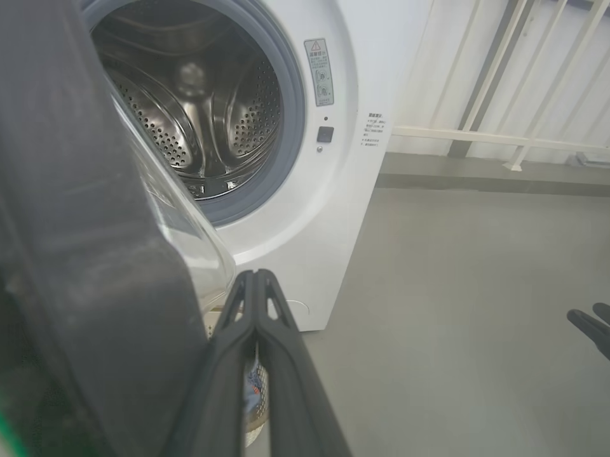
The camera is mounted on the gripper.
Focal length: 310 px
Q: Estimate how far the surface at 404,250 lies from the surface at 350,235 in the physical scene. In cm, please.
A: Around 61.3 centimeters.
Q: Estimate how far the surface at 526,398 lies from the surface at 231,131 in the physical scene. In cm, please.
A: Around 80.3 centimeters.
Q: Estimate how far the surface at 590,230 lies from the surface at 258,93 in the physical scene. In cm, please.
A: Around 163.8 centimeters.
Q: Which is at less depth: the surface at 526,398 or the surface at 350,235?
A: The nearer one is the surface at 350,235.
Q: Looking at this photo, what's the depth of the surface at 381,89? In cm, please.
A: Somewhere near 41.4 centimeters.
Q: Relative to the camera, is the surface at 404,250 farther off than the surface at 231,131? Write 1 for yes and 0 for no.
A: 1
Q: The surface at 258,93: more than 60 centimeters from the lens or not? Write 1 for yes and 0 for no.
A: 0
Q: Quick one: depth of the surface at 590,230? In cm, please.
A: 142.8 centimeters from the camera.
